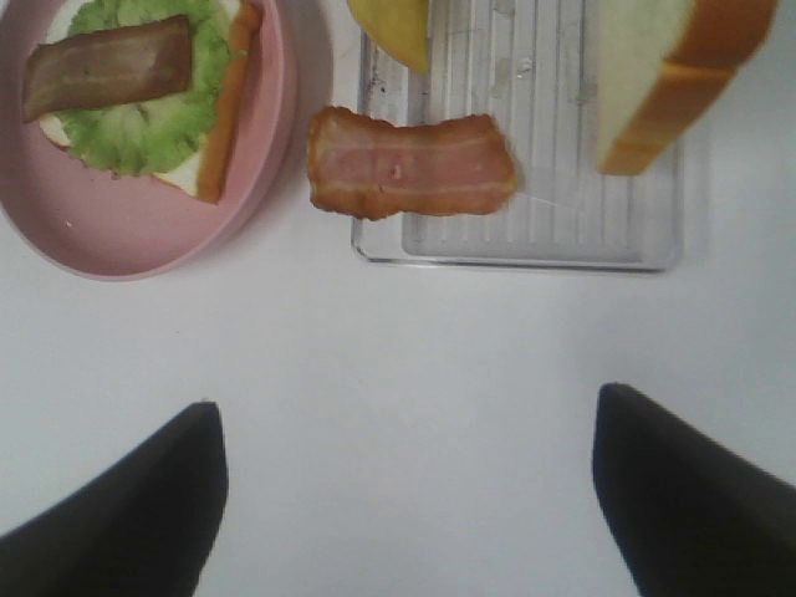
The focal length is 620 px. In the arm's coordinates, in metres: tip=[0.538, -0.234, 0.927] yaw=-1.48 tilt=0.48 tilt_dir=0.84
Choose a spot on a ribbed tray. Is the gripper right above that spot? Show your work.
Ribbed tray: at (515, 61)
Where the gripper would land: (516, 335)
Offset right in the image ≈ -0.004 m
Offset up in the image ≈ 0.133 m
Image right, in the arm's axes = (cos(yaw), sin(yaw)) = (cos(-1.48), sin(-1.48)) = (0.091, -0.996)
Image up, in the arm's axes = (-sin(yaw), cos(yaw)) = (0.996, 0.091)
Move = offset right * image right + offset up * image up = -0.004 * (0.091, -0.996) + 0.133 * (0.996, 0.091) = (0.132, 0.016) m
Target = tip + move = (0.538, -0.234) + (0.132, 0.016) = (0.670, -0.218) m
Length of the move = sqrt(0.132^2 + 0.016^2) = 0.133 m
Lined up (within 0.02 m)? 0.133 >= 0.02, so no
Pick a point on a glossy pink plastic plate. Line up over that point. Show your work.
Glossy pink plastic plate: at (126, 229)
Where the gripper would land: (516, 335)
Offset right in the image ≈ -0.226 m
Offset up in the image ≈ 0.052 m
Image right, in the arm's axes = (cos(yaw), sin(yaw)) = (cos(-1.48), sin(-1.48)) = (0.091, -0.996)
Image up, in the arm's axes = (-sin(yaw), cos(yaw)) = (0.996, 0.091)
Move = offset right * image right + offset up * image up = -0.226 * (0.091, -0.996) + 0.052 * (0.996, 0.091) = (0.031, 0.230) m
Target = tip + move = (0.538, -0.234) + (0.031, 0.230) = (0.569, -0.004) m
Length of the move = sqrt(0.031^2 + 0.230^2) = 0.232 m
Lined up before moving (within 0.02 m)? 0.232 >= 0.02, so no
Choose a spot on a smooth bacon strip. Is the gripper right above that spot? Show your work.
Smooth bacon strip: at (374, 168)
Where the gripper would land: (516, 335)
Offset right in the image ≈ -0.060 m
Offset up in the image ≈ 0.076 m
Image right, in the arm's axes = (cos(yaw), sin(yaw)) = (cos(-1.48), sin(-1.48)) = (0.091, -0.996)
Image up, in the arm's axes = (-sin(yaw), cos(yaw)) = (0.996, 0.091)
Move = offset right * image right + offset up * image up = -0.060 * (0.091, -0.996) + 0.076 * (0.996, 0.091) = (0.070, 0.067) m
Target = tip + move = (0.538, -0.234) + (0.070, 0.067) = (0.608, -0.167) m
Length of the move = sqrt(0.070^2 + 0.067^2) = 0.097 m
Lined up (within 0.02 m)? 0.097 >= 0.02, so no
